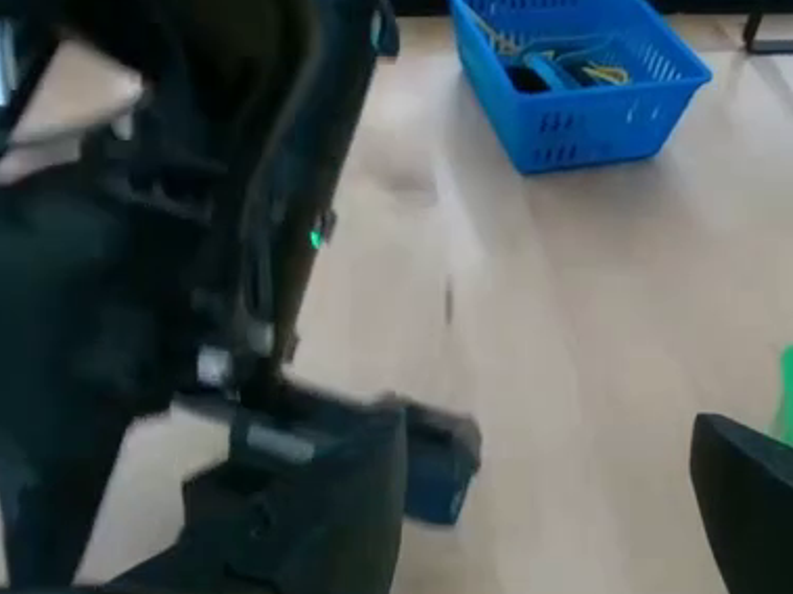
### Up or down, and how much, to bring the fingers in line with the blue basket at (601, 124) in the wrist camera picture?
(A) down 3.0 centimetres
(B) up 3.0 centimetres
(B) up 3.0 centimetres

### How far ahead of your fingertips is the blue basket, counting only the way the gripper faces?
(A) 28.0 centimetres
(B) 13.3 centimetres
(A) 28.0 centimetres

### Does the blue basket lie on the left-hand or right-hand side of the gripper?
(A) left
(B) right
(B) right

